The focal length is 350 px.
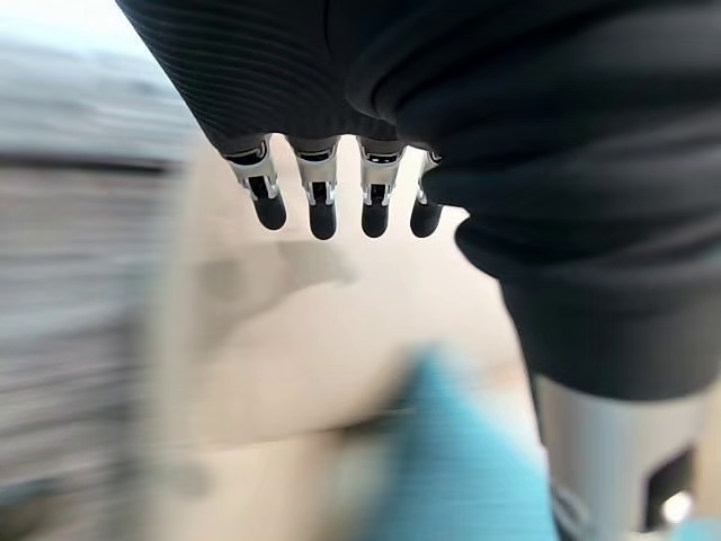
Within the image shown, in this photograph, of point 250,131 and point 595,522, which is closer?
point 595,522

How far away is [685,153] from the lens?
43 mm

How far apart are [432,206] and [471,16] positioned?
0.128 m

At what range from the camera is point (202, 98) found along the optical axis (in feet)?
0.295

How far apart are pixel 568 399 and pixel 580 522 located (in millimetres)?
27

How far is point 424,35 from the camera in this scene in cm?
5.0

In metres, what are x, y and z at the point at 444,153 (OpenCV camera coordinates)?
(0.013, -0.024, 0.062)

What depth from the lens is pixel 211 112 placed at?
95mm

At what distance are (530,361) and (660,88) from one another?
0.048 meters

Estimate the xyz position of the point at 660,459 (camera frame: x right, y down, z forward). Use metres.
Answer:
(0.050, 0.029, 0.060)

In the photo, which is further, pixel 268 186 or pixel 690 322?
pixel 268 186

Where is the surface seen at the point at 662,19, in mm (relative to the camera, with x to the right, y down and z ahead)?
(32, -29, 38)

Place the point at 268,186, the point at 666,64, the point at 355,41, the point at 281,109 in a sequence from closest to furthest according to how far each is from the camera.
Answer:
the point at 666,64 → the point at 355,41 → the point at 281,109 → the point at 268,186

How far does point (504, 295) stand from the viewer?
67 millimetres

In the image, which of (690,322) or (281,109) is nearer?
(690,322)

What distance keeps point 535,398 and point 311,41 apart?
8.4 cm

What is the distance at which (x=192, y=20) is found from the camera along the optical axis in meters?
0.066

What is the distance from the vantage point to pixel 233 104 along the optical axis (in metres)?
0.089

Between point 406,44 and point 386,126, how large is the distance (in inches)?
1.96

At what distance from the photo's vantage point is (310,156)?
14.1 cm

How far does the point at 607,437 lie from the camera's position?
6.3 centimetres

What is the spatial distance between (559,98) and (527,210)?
0.015 meters

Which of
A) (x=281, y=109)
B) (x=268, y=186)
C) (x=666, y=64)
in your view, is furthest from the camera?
(x=268, y=186)
